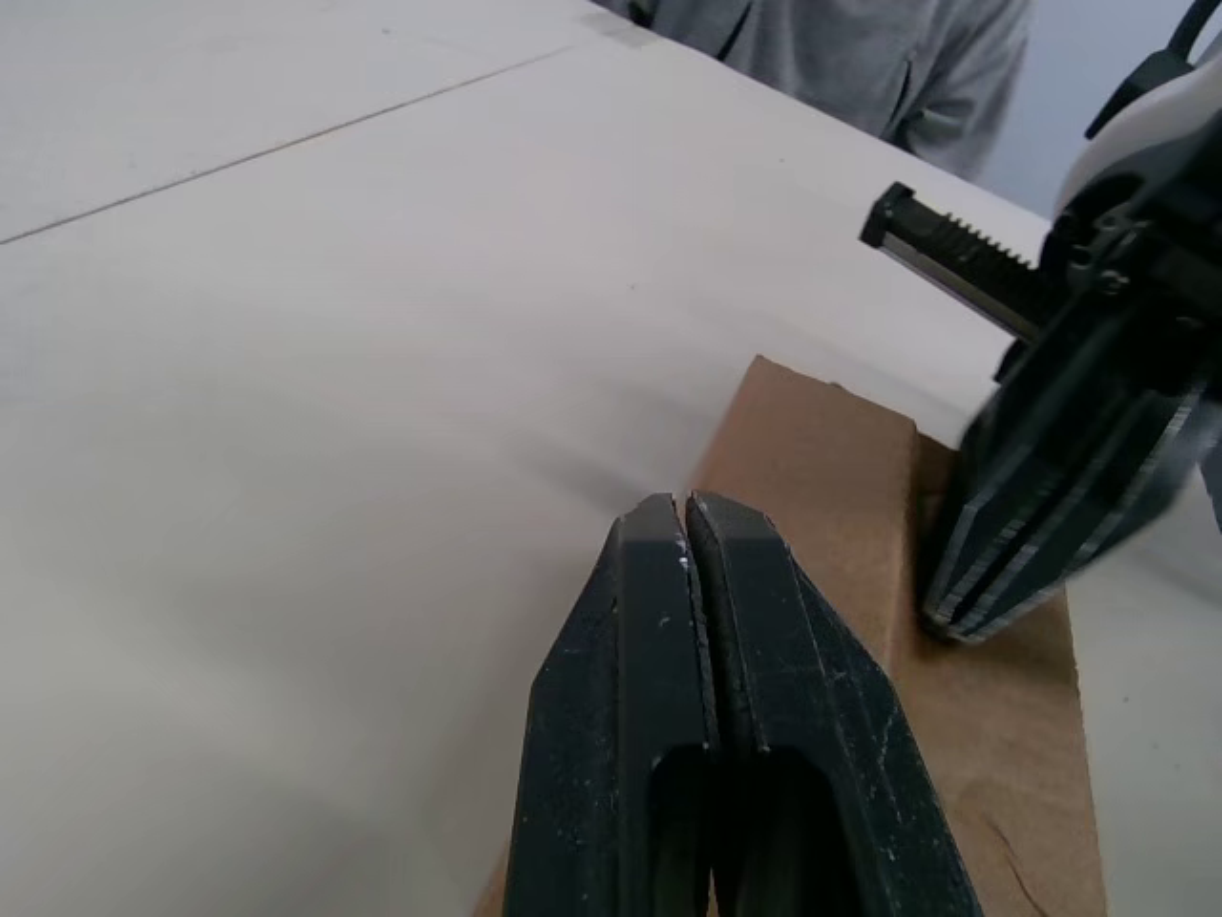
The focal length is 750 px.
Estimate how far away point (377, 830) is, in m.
0.122
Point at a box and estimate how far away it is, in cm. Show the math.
Pixel: (821, 478)
Edges: (753, 363), (1101, 865)
Size in the image = √((1101 - 753)² + (865 - 363)²) = 611 px
Actual size ≈ 9.7 cm
Distance = focal length · actual size / size in the image = 750 · 9.7 / 611 = 11.9 cm
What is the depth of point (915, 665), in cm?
10.8
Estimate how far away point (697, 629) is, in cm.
6.7
